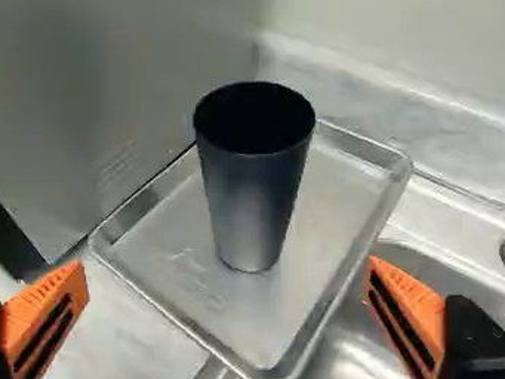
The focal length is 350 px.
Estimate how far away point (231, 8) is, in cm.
37.4
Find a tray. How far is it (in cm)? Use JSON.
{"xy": [313, 224], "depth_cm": 38.9}
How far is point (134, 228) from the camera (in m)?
0.386
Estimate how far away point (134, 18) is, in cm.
28.0
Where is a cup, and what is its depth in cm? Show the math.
Pixel: (253, 188)
Opposite edges: (200, 162), (298, 187)
Size in the image = sqrt((298 - 200)**2 + (187 - 162)**2) = 101 px
Physical size ~ 7.5 cm
Depth = focal length * physical size / size in the image = 350 * 7.5 / 101 = 26.0 cm
